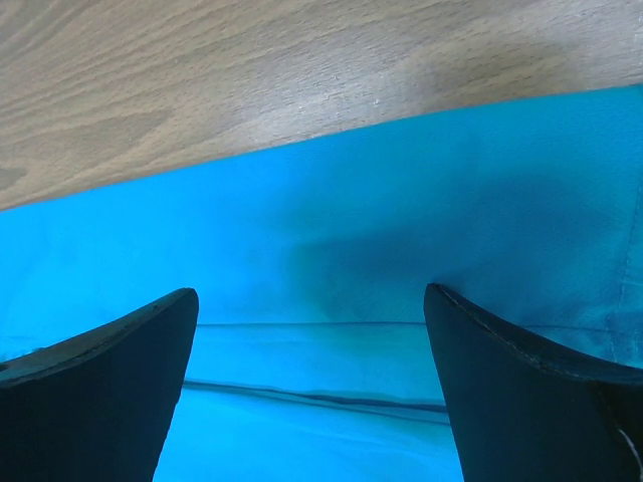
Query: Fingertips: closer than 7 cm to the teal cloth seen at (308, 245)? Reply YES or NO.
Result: YES.
